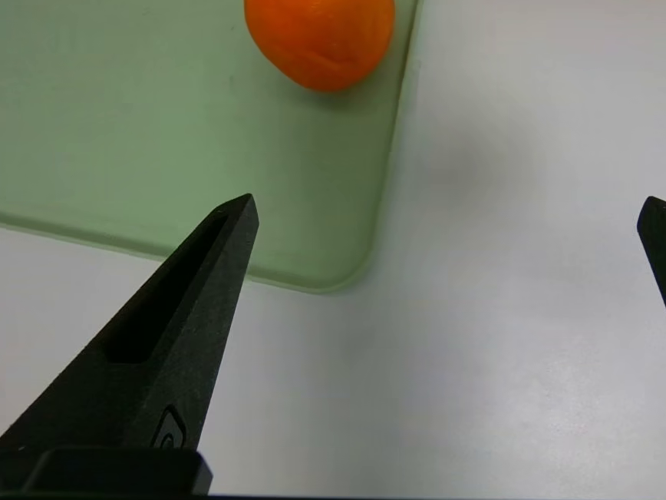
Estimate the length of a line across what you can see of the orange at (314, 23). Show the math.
Real size ≈ 7.2 cm
Endpoints: (246, 23), (393, 23)
Size in pixels = 393 - 246 = 147 px
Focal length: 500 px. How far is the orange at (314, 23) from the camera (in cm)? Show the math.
Distance = focal length * real size / size in pixels = 500 * 7.2 / 147 = 24.5 cm
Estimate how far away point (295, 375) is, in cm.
29.3
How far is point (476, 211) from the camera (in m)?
0.28
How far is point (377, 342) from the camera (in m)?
0.29
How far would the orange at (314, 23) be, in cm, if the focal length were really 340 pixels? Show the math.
Distance = focal length * real size / size in pixels = 340 * 7.2 / 147 = 16.7 cm
